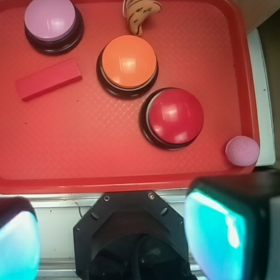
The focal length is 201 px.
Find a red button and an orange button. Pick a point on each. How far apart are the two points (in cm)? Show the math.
Red button: at (175, 117), depth ≈ 26.1 cm
Orange button: at (128, 62), depth ≈ 26.9 cm
Offset in the image plane ≈ 9.6 cm
Depth offset = 26.9 - 26.1 = 0.8 cm
Distance = sqrt(offset in the image plane^2 + depth offset^2) = sqrt(9.6^2 + 0.8^2) = 9.6 cm
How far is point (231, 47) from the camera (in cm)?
30.7
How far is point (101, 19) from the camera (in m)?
0.31
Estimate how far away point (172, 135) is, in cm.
26.2
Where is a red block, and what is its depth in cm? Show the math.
Location: (48, 79)
Edges: (18, 91), (78, 68)
Apparent span = sqrt((78 - 18)^2 + (91 - 68)^2) = 64 px
Actual span ≈ 9.4 cm
Distance = focal length * actual span / apparent span = 201 * 9.4 / 64 = 29.5 cm
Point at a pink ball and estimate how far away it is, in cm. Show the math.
Location: (242, 150)
Edges: (225, 151), (259, 151)
Apparent span = 259 - 225 = 34 px
Actual span ≈ 4.3 cm
Distance = focal length * actual span / apparent span = 201 * 4.3 / 34 = 25.4 cm
